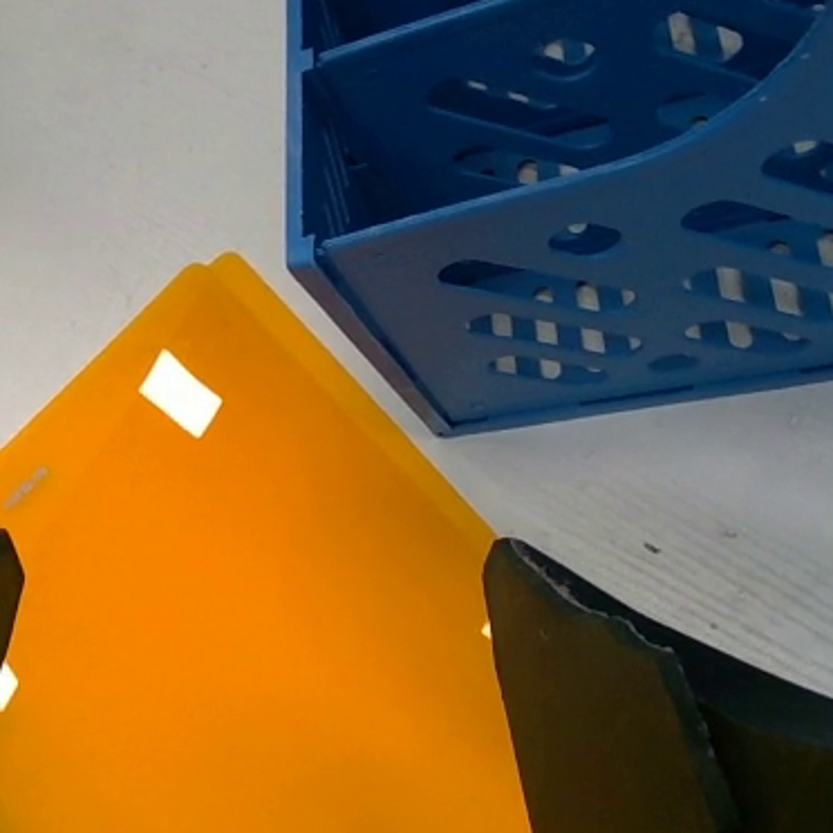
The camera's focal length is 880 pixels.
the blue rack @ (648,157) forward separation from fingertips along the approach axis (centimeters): 6.6
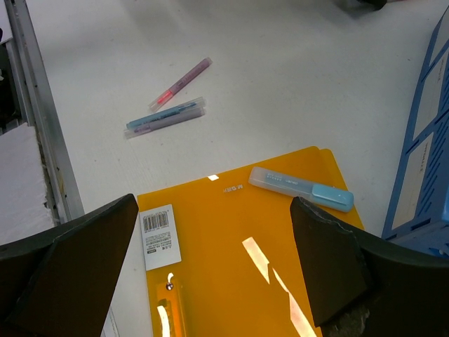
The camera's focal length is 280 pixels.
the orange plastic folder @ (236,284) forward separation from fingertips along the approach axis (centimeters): 1.1
